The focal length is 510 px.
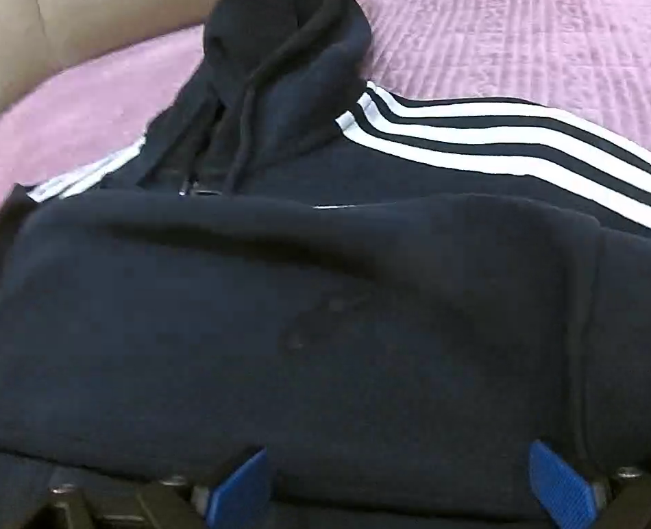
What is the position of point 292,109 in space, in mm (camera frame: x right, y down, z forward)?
(-25, -108, 345)

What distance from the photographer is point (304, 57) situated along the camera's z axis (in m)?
0.387

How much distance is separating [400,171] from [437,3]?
0.277 meters

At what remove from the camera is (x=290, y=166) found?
324mm

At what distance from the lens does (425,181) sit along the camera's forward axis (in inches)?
10.91

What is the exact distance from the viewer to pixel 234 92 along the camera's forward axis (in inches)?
14.95

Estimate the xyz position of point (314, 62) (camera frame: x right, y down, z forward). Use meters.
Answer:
(-0.013, -0.159, 0.381)

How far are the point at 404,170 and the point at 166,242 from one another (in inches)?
5.64

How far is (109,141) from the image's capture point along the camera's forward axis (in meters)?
0.503

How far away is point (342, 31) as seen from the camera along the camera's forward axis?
1.347 feet

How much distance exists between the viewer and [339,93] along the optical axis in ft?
1.164

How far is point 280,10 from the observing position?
419 mm

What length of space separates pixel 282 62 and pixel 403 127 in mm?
124

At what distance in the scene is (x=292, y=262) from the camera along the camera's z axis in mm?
186

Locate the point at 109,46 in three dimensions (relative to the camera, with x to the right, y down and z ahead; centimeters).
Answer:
(-34.9, -34.6, 70.2)
